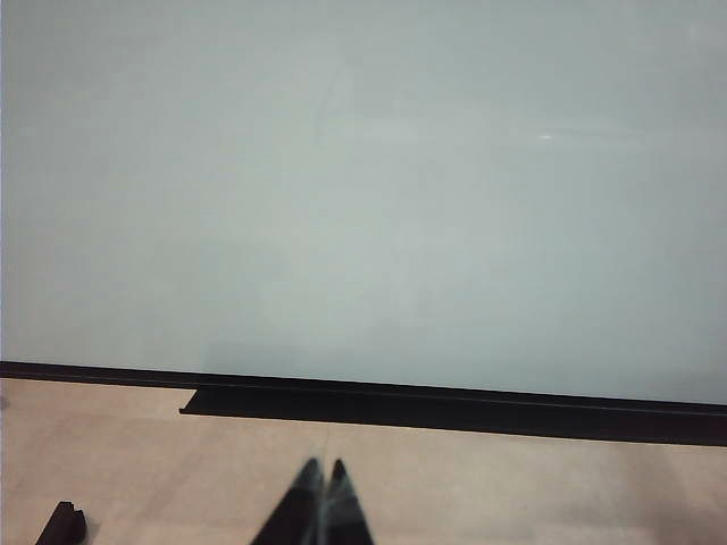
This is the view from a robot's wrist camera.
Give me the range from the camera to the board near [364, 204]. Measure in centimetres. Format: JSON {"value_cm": 54.1}
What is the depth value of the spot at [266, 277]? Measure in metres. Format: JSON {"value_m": 0.590}
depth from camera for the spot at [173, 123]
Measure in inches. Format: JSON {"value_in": 20.4}
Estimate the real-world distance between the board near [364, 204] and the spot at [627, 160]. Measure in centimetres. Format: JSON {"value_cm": 26.3}
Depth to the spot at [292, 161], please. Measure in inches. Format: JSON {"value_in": 20.7}
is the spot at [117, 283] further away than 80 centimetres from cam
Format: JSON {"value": false}
